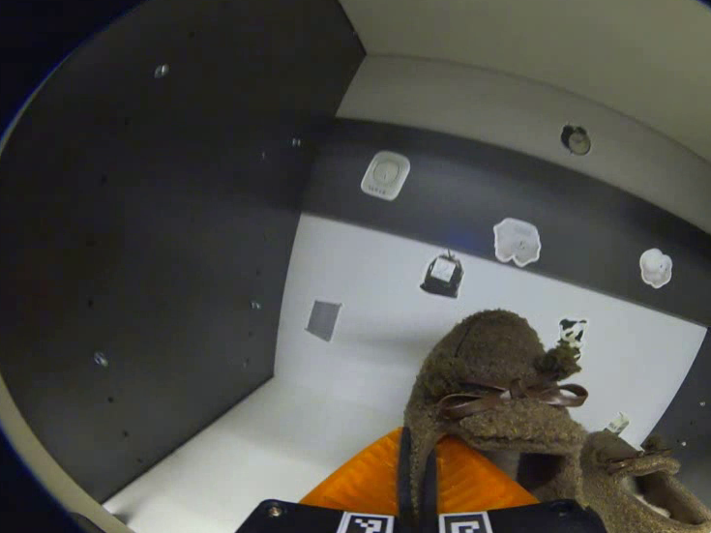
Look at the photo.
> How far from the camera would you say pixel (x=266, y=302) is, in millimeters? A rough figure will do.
287
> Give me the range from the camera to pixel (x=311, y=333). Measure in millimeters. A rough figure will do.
311
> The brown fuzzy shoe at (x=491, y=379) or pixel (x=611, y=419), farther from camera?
pixel (x=611, y=419)
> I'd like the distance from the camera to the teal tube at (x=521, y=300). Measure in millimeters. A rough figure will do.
Not found.
